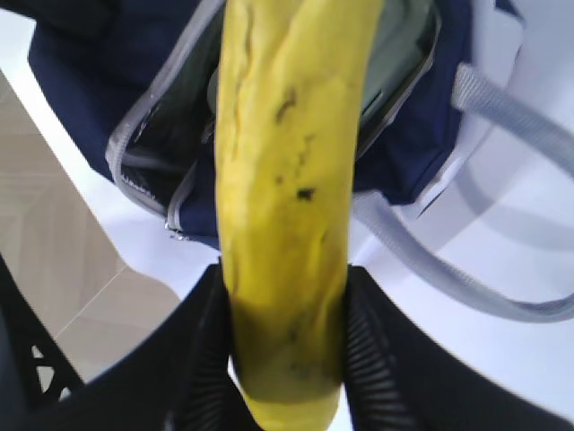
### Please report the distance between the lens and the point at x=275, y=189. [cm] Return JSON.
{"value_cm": 8.9}

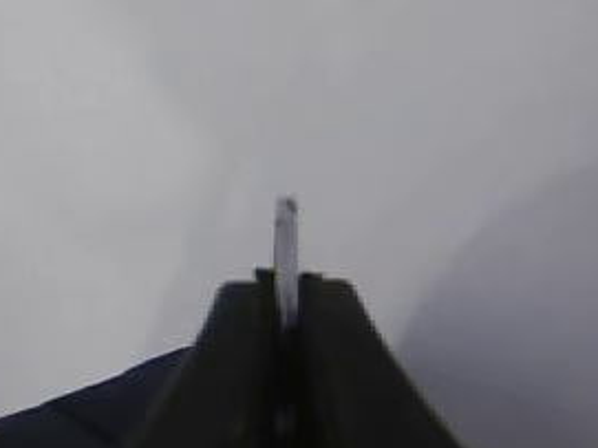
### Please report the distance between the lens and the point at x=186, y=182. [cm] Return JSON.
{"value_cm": 41.8}

